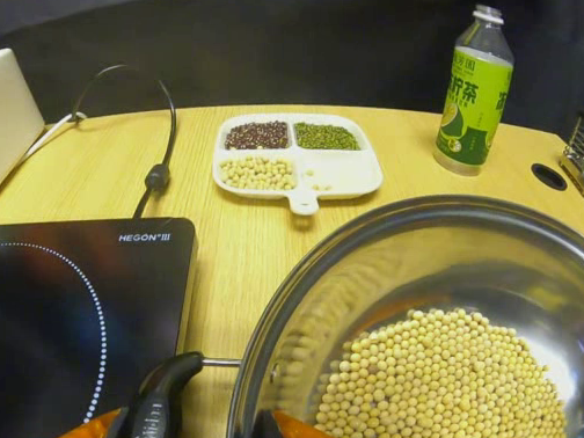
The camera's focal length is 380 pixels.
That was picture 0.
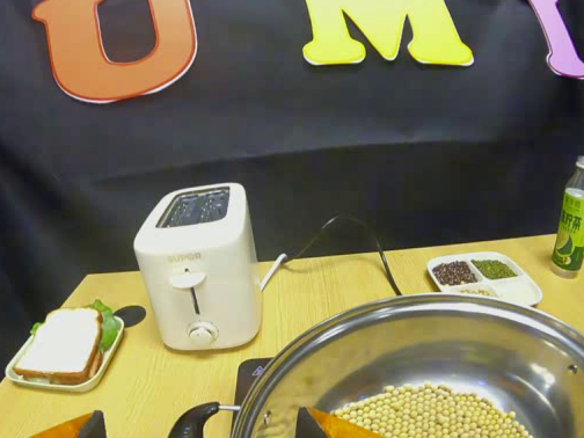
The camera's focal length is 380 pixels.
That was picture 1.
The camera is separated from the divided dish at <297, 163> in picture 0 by 13.5 in.
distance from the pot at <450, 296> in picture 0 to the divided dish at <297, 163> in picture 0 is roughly 7.5 in
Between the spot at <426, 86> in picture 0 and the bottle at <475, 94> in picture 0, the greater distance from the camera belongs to the spot at <426, 86> in picture 0.
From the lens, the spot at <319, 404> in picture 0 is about 7.0 in away.
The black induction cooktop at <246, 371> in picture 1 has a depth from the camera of 12.3 in.
